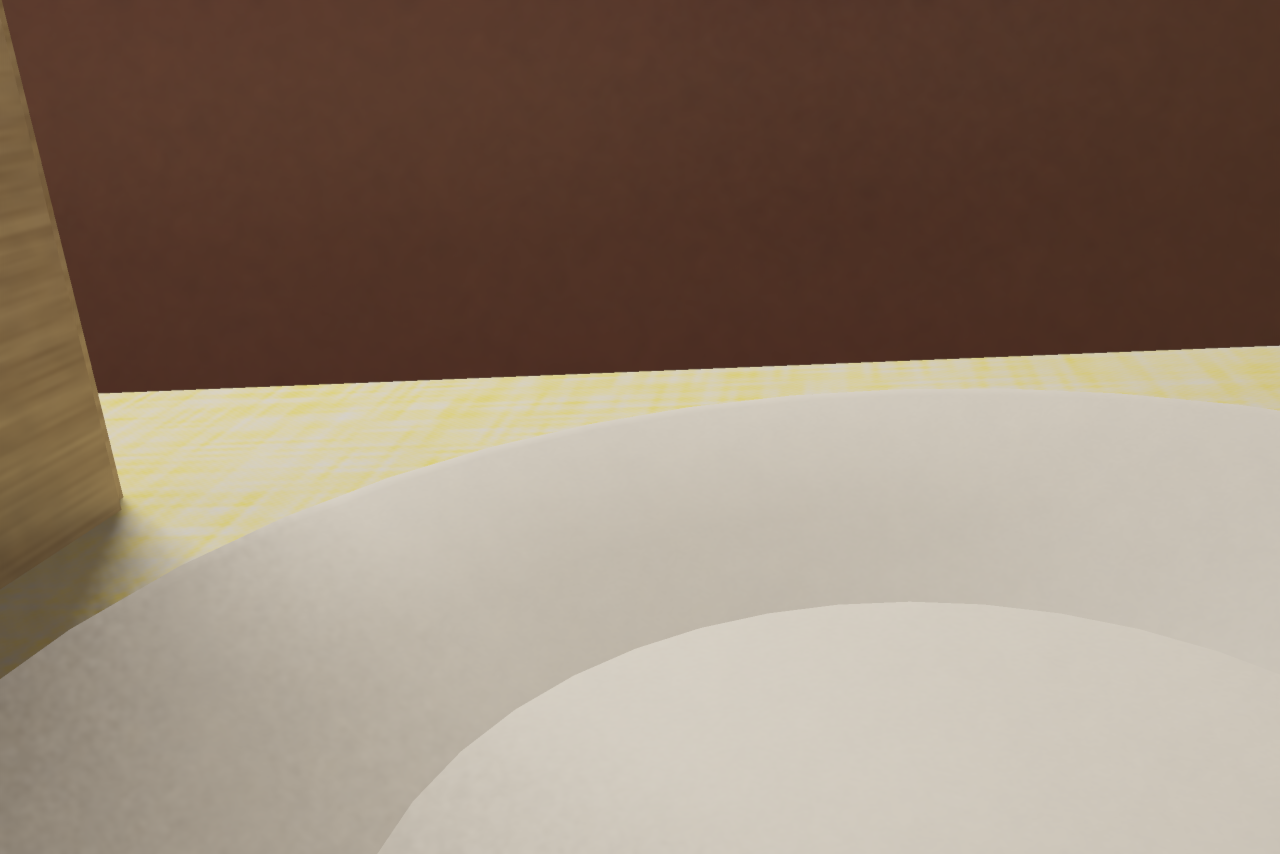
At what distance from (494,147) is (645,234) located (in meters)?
0.065

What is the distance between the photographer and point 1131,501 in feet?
0.482

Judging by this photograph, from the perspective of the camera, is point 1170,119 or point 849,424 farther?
point 1170,119

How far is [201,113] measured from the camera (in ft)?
1.497

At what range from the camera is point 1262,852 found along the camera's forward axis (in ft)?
0.321

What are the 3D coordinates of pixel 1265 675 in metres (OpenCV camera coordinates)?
(0.064, 0.026, 0.122)

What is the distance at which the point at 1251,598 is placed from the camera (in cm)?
13.1

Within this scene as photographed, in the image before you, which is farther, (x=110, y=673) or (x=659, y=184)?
(x=659, y=184)

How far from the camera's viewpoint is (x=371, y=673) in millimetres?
127

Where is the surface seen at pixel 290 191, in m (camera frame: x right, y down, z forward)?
(-0.136, -0.091, 0.461)

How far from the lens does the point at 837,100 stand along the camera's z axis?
0.419m

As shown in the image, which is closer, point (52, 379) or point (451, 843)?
point (451, 843)

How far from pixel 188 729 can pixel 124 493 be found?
0.399 ft

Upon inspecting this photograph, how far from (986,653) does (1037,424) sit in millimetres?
43

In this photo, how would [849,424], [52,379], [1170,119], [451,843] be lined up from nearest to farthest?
[451,843]
[849,424]
[52,379]
[1170,119]

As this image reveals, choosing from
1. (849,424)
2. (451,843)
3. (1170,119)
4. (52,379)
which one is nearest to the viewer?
(451,843)

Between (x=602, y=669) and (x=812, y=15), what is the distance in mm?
331

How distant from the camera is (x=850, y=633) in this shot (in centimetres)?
13.8

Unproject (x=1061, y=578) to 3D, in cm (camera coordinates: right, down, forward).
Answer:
(5.0, 1.8, 14.1)

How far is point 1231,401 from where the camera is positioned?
0.217 m

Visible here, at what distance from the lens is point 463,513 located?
15.2 centimetres

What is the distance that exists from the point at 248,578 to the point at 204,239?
14.71 inches

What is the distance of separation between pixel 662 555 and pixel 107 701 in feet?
0.216
